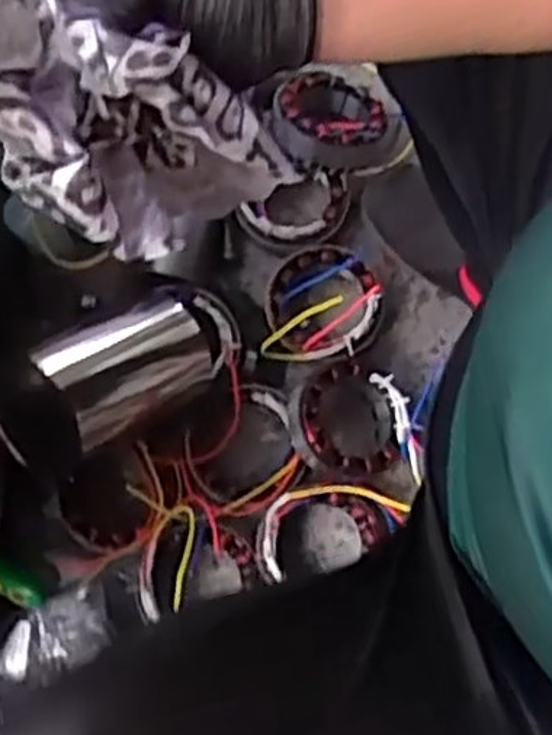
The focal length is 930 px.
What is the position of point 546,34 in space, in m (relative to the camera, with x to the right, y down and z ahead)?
(0.139, -0.171, 0.477)

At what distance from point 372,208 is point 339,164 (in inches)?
2.20

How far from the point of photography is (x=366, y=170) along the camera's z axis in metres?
0.963

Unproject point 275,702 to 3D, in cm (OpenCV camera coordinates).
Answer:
(0.0, 16.7, 45.9)

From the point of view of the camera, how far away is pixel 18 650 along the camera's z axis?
2.837ft

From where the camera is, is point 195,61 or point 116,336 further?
point 116,336

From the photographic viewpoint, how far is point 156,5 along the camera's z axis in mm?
396

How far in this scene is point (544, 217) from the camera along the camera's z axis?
47.2 centimetres

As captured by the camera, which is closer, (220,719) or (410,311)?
(220,719)

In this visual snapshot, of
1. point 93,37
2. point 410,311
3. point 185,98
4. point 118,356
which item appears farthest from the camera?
point 410,311

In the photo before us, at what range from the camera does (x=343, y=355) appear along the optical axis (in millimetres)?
912

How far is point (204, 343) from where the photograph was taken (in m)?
0.896

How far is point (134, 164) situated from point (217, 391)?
0.490 m

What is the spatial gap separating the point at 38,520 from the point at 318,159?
0.451m

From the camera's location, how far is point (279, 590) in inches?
20.29

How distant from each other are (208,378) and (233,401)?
34 millimetres

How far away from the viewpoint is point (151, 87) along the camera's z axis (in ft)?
1.303

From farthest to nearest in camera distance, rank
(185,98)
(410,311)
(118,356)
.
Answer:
1. (410,311)
2. (118,356)
3. (185,98)

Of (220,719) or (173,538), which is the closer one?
(220,719)

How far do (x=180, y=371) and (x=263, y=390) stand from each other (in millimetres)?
91

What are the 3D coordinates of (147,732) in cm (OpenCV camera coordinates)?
(-6.1, 17.5, 44.2)

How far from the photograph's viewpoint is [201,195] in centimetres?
48.2

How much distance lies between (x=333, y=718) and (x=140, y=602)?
43.5 cm
